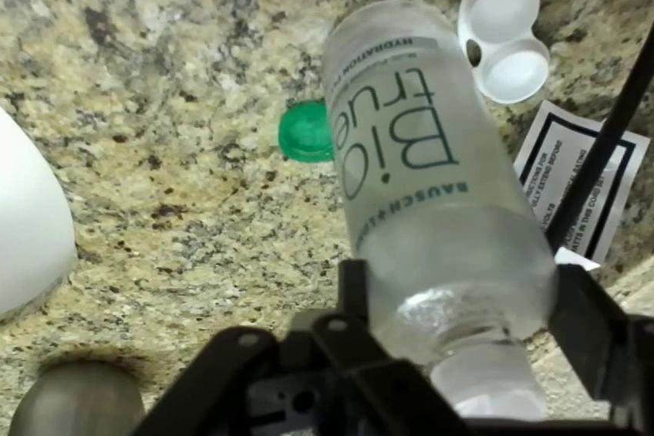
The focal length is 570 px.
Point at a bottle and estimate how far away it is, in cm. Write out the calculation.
Pixel: (436, 169)
Edge pixels: (348, 237), (524, 194)
Span in the image = √((524 - 348)² + (237 - 194)²) = 181 px
Actual span ≈ 5.4 cm
Depth = focal length × actual span / span in the image = 570 × 5.4 / 181 = 17.0 cm
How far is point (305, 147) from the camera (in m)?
0.280
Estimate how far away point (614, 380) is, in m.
0.133
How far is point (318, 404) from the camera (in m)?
0.117
